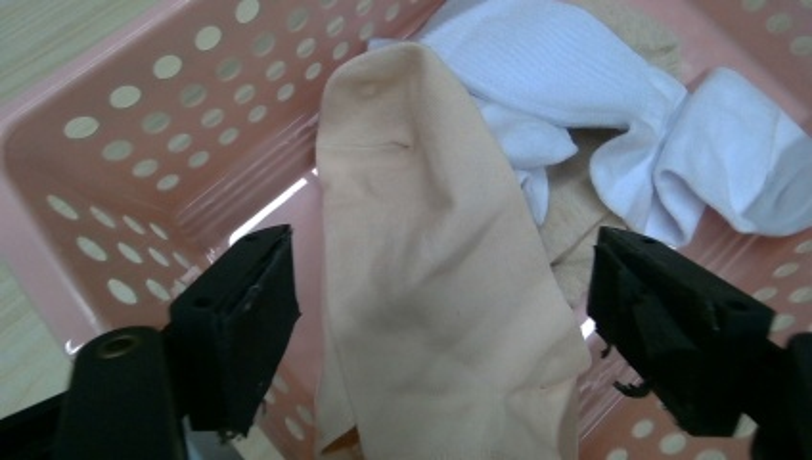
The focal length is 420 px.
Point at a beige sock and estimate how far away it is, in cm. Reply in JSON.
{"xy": [431, 288], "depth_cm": 14.3}
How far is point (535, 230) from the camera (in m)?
0.14
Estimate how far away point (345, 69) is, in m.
0.16
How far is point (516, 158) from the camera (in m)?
0.15
